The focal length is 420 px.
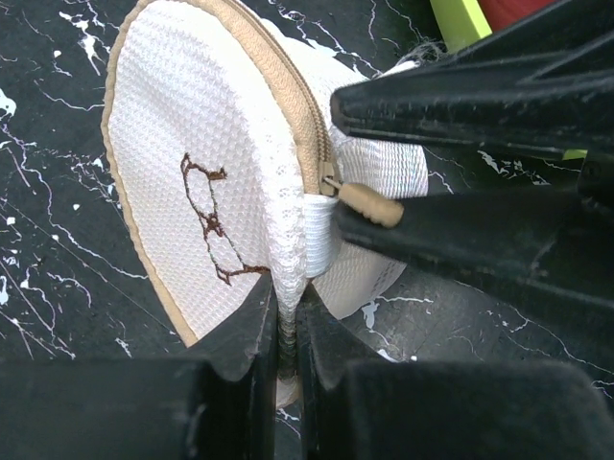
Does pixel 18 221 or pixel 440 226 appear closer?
pixel 440 226

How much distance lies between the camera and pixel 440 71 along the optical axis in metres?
0.098

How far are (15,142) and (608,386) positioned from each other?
0.479 metres

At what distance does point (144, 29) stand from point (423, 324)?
25.6 cm

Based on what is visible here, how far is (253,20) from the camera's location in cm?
11.9

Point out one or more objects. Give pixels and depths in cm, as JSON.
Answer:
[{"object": "bag", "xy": [200, 144], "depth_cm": 13.8}]

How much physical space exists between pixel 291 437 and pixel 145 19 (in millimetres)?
266

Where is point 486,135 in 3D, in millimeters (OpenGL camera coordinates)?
(34, 18, -79)

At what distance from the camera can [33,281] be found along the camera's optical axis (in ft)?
0.956

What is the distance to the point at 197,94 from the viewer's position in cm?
13.0

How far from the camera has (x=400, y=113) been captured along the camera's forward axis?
0.087 metres

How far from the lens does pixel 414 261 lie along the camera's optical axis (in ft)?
0.324

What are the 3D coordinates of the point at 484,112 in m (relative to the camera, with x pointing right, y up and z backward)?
(0.033, 0.022, -0.078)

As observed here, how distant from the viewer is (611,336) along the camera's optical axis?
0.269 feet

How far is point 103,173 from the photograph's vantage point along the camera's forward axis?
307 mm

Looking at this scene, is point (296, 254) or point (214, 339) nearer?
point (214, 339)

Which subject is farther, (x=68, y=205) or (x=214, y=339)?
(x=68, y=205)

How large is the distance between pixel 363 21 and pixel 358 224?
0.288 metres
